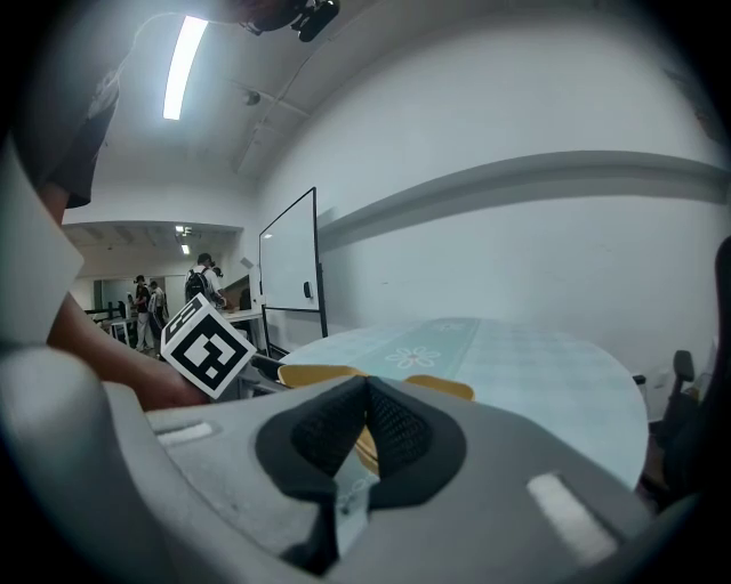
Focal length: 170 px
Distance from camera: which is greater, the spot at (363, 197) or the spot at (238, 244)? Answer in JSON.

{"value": "spot at (238, 244)"}

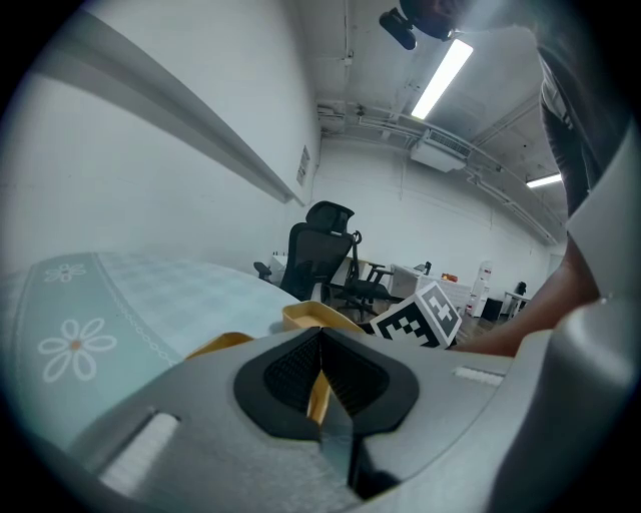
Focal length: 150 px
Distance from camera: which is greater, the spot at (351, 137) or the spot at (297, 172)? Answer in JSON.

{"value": "spot at (351, 137)"}

